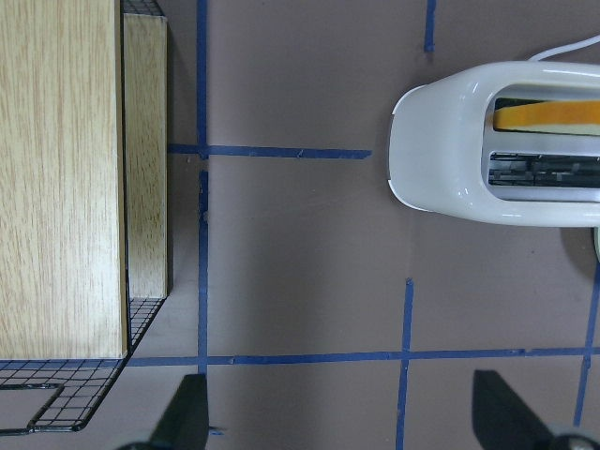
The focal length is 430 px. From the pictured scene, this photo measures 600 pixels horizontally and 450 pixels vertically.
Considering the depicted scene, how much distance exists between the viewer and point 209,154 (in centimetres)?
46.4

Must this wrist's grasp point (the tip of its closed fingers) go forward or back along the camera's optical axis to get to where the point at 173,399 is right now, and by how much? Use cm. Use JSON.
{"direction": "back", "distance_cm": 3.3}

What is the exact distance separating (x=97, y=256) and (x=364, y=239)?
0.960ft

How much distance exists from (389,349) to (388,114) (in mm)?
275

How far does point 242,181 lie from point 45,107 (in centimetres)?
21.9

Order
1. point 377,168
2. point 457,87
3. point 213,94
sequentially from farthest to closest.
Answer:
point 377,168, point 213,94, point 457,87

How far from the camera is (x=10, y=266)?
11.42 inches

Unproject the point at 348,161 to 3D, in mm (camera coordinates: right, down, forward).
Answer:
(49, -70, 484)

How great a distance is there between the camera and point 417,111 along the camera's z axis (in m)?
0.410

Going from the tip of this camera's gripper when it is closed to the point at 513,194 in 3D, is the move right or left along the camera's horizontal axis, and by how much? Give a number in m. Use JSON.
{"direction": "right", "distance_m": 0.155}

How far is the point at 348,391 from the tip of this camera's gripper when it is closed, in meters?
0.391

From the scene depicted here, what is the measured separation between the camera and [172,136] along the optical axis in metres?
0.457

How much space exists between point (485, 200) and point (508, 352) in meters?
0.297

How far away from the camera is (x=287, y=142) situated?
0.473 metres

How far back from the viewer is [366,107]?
0.478m

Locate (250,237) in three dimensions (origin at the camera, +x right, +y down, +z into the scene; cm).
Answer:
(-5.9, 1.5, 48.3)

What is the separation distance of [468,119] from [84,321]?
12.40 inches

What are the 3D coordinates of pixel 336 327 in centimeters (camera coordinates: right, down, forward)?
(3.8, 12.2, 50.9)

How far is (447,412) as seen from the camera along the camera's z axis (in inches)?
21.34

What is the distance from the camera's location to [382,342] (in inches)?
20.43

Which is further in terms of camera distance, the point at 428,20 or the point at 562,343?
the point at 562,343

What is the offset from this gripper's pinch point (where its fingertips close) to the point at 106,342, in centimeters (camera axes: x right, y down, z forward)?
(-15.1, 2.5, 14.4)

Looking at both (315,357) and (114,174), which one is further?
(315,357)

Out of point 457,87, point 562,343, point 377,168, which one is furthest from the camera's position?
point 562,343

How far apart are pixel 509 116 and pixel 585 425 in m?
0.486

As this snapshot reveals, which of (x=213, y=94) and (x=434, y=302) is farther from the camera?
(x=434, y=302)

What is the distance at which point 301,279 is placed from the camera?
497 mm
